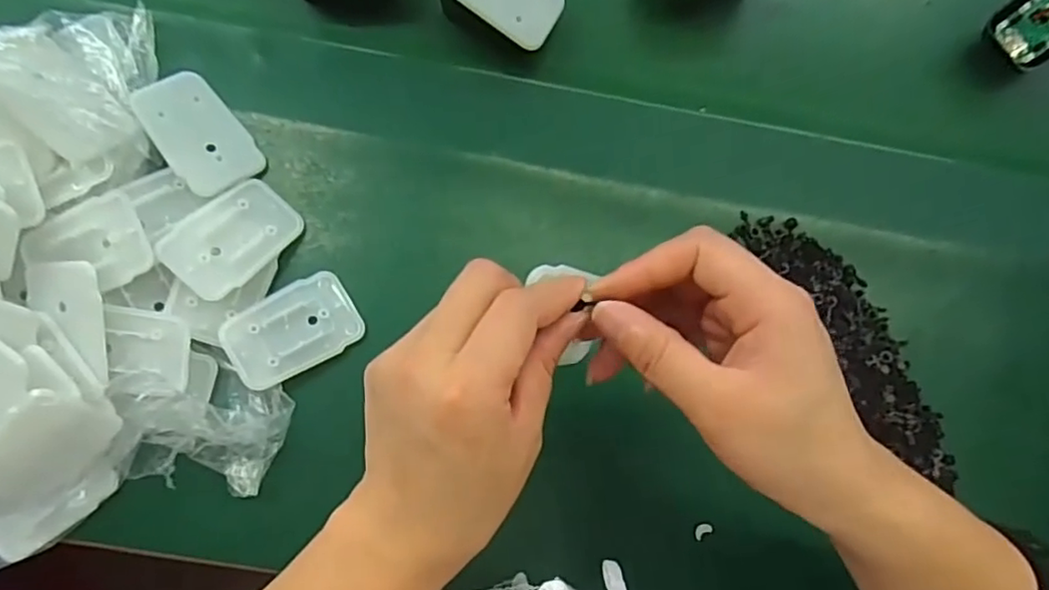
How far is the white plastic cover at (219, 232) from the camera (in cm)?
33.5
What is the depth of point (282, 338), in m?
0.335
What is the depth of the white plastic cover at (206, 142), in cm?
33.8
